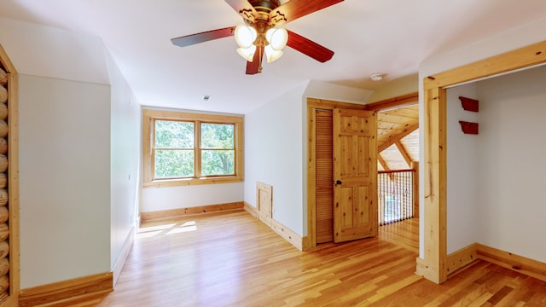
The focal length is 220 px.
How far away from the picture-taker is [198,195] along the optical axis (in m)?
4.75

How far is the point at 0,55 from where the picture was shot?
166 centimetres

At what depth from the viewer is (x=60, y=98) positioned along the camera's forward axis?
6.52 ft

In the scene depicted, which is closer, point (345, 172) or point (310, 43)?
point (310, 43)

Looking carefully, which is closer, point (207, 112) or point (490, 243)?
point (490, 243)

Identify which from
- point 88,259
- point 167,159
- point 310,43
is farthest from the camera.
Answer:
point 167,159

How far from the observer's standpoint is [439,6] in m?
1.41

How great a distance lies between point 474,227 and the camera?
272 centimetres

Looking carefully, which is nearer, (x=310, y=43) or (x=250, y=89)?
(x=310, y=43)

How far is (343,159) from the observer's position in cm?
327

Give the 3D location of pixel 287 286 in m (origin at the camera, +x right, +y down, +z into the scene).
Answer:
(0.14, 1.35, 2.19)

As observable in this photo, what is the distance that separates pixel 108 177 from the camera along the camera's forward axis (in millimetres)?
2137

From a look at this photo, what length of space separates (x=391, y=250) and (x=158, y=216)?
4.24 metres

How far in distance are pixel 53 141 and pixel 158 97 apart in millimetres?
1937

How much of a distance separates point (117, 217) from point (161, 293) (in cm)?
97

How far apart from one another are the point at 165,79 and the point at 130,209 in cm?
197

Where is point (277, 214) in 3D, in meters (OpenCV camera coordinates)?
(0.08, 1.05, 3.71)

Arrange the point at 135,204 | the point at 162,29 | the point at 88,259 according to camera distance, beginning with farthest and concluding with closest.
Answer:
1. the point at 135,204
2. the point at 88,259
3. the point at 162,29

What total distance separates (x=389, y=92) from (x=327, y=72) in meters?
1.19

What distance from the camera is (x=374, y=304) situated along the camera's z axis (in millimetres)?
1934

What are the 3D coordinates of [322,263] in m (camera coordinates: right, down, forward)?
(0.61, 1.36, 2.67)

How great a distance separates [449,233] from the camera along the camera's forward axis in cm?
239

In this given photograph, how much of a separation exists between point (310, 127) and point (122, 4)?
2.36 m
